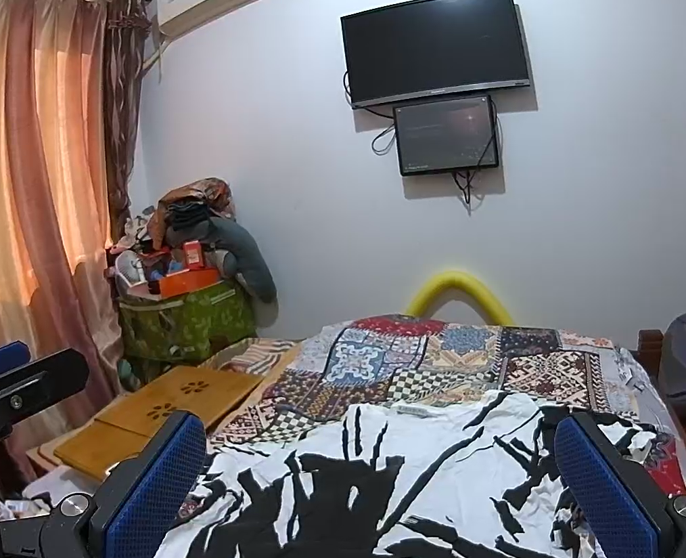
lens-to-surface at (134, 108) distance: 2.07 metres
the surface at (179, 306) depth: 1.72 metres
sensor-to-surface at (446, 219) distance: 1.68 metres
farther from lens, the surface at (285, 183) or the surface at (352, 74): the surface at (285, 183)
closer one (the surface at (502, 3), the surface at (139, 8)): the surface at (502, 3)
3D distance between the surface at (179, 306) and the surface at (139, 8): 1.85 metres
